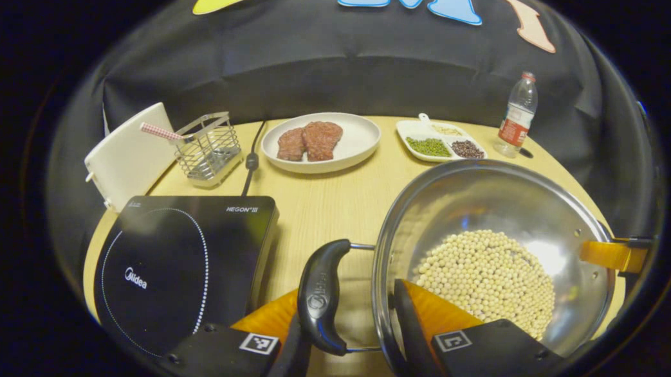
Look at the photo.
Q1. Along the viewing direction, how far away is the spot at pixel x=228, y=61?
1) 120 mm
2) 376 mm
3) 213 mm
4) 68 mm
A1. 2

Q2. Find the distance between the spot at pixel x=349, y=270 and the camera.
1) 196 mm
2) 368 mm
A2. 1

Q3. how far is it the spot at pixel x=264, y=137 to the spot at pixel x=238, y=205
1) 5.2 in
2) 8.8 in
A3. 2

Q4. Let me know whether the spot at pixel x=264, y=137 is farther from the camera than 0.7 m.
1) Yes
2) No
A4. 2

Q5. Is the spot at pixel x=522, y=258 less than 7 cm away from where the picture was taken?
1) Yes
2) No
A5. 2

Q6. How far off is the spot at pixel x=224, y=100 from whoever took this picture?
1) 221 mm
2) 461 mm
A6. 2

